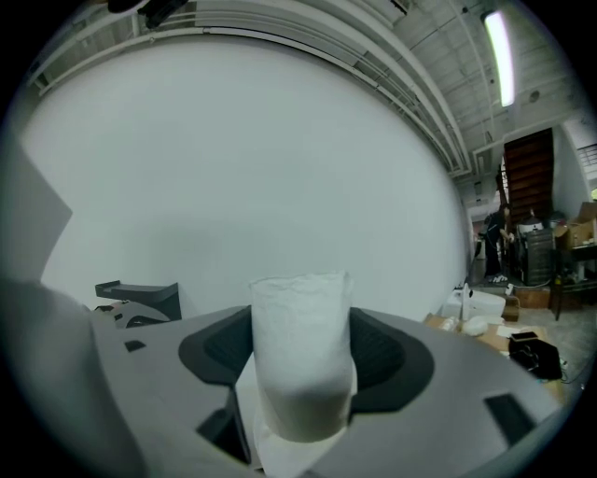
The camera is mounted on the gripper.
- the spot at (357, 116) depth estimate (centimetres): 68.1
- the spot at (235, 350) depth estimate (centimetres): 6.1
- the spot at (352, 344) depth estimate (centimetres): 7.7
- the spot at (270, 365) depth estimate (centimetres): 6.6
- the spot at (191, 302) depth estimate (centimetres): 28.0
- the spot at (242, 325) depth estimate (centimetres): 7.2
